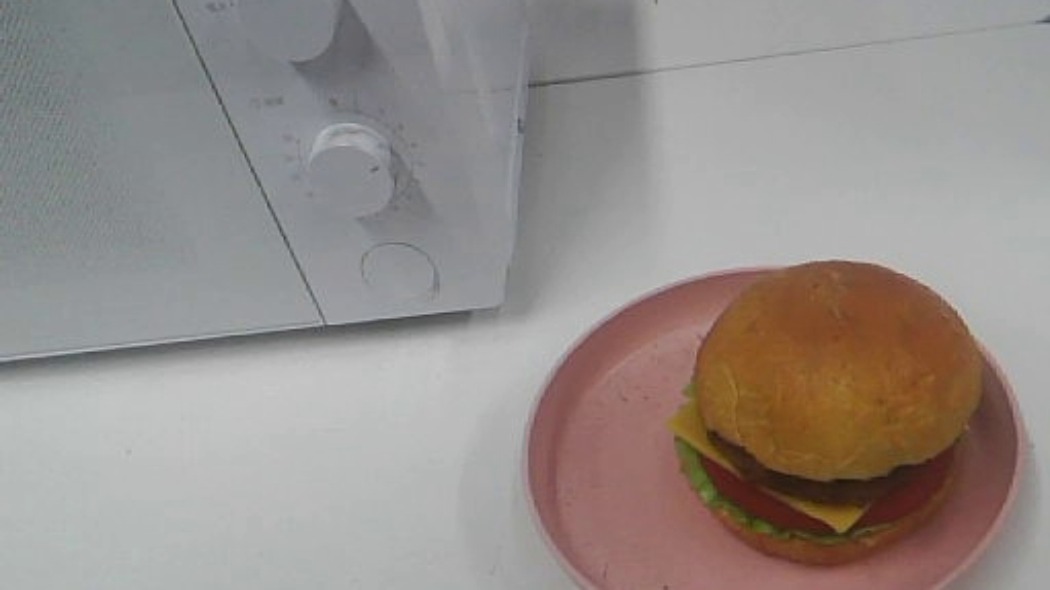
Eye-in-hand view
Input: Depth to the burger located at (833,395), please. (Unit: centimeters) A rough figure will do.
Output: 36
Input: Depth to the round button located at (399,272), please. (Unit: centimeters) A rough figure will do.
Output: 50
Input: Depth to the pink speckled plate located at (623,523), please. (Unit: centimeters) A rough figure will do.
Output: 44
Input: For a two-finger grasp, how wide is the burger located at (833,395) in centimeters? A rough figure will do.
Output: 11
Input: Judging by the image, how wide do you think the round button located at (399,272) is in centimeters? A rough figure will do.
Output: 3
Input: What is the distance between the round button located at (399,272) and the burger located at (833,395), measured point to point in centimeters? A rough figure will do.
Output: 24
